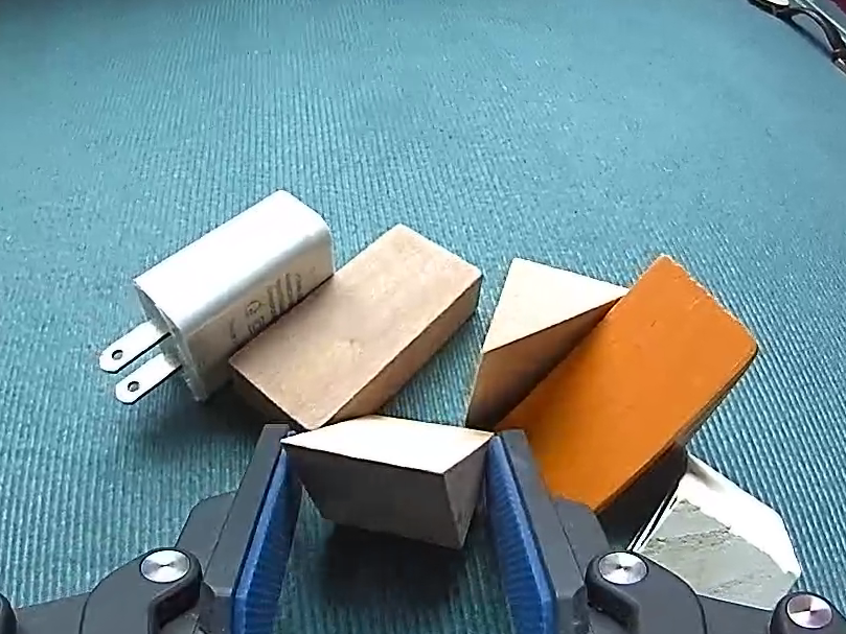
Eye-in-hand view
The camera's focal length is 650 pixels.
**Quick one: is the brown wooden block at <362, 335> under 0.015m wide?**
no

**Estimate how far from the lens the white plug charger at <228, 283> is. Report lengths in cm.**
Roughly 13.2cm from the viewpoint.

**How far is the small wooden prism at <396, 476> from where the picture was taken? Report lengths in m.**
That's 0.106m.

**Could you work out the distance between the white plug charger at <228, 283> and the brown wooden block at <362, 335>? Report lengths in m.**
Just about 0.032m.

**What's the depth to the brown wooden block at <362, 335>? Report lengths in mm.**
The brown wooden block at <362, 335> sits about 143mm away.

